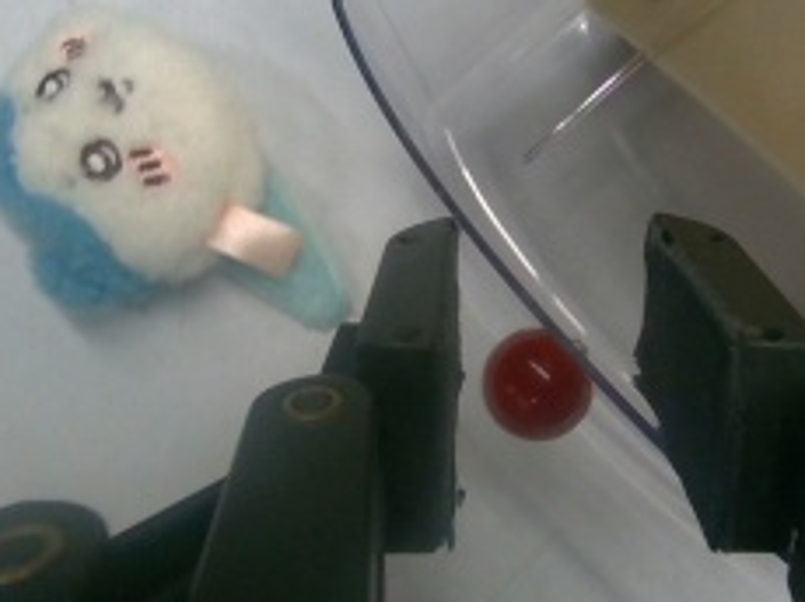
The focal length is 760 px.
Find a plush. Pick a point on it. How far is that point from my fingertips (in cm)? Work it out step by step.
Where the fingertips would meet: pixel (545, 281), depth ≈ 11.2 cm
Plush: pixel (117, 159), depth ≈ 14.7 cm
Forward = object depth - fingertip depth = 14.7 - 11.2 = 3.5 cm
Right of the fingertips ≈ -8.0 cm
Down from the fingertips ≈ -2.2 cm
Distance = sqrt(forward^2 + right^2 + down^2) = sqrt(3.5^2 + (-8.0)^2 + (-2.2)^2) = 9.0 cm
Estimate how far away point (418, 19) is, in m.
0.191
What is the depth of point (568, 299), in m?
0.169
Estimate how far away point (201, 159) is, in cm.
14.9
